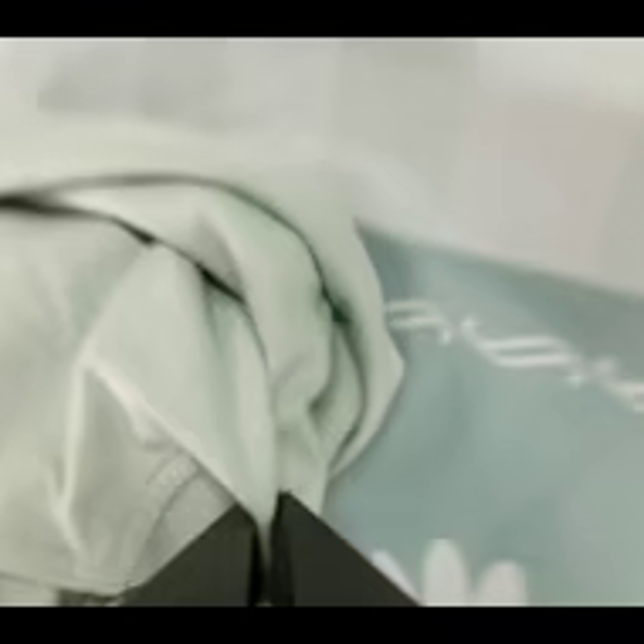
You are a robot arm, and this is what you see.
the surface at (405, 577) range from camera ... 22.6 cm
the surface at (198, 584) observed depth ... 13.4 cm
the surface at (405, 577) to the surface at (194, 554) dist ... 9.7 cm
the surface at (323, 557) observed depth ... 15.0 cm
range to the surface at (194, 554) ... 14.9 cm
